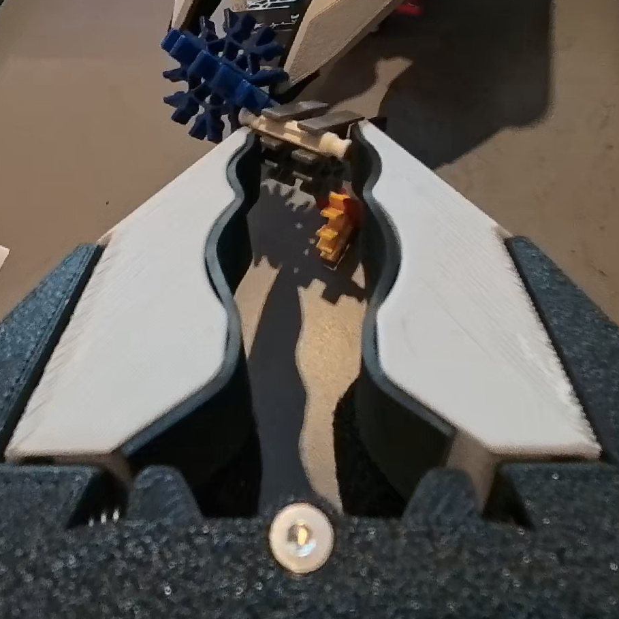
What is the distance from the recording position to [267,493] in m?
0.180

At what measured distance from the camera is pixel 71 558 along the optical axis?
2.22 inches

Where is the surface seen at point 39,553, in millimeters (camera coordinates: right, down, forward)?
(-25, 21, 57)

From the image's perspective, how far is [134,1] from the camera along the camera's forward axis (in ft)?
0.806

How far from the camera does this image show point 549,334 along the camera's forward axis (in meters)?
0.079

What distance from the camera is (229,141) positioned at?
4.68 inches

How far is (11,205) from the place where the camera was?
8.47 inches

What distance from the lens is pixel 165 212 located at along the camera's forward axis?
0.326ft

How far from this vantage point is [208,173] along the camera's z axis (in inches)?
4.25

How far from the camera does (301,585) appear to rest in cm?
5.5

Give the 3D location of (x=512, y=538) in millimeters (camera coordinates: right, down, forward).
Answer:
(19, 20, 57)
